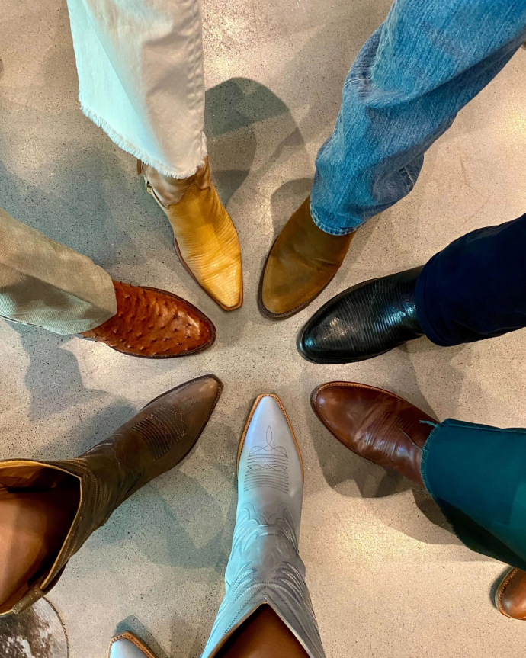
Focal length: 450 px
Operator: Give me the direct distance from the yellow leather cowboy boot located at [201, 232] to the brown ostrich leather boot located at [153, 324].
A) 33.4 cm
B) 7.4 cm
C) 15.7 cm
Robot: C) 15.7 cm
Operator: Checking: how far is pixel [312, 40] from pixel [139, 67]?
A) 51.0 cm
B) 100.6 cm
C) 25.8 cm
Robot: A) 51.0 cm
Operator: Which lies at a shorter distance from the camera: pixel [139, 67] or pixel [434, 455]?
A) pixel [139, 67]
B) pixel [434, 455]
Robot: A) pixel [139, 67]
Operator: closer one? the yellow leather cowboy boot located at [201, 232] / pixel [277, 40]
A) the yellow leather cowboy boot located at [201, 232]
B) pixel [277, 40]
Robot: A) the yellow leather cowboy boot located at [201, 232]
Operator: depth of the brown ostrich leather boot located at [153, 324]
A) 68.3 cm
B) 32.2 cm
Robot: A) 68.3 cm
Operator: From where this photo was taken, how far away is pixel [312, 40]?
A) 193.8 cm
B) 76.7 cm
C) 121.9 cm
D) 308.0 cm
Robot: B) 76.7 cm
Operator: Give me the direct distance from pixel [434, 455] to pixel [277, 40].
A) 70.8 cm
B) 140.3 cm
Robot: A) 70.8 cm
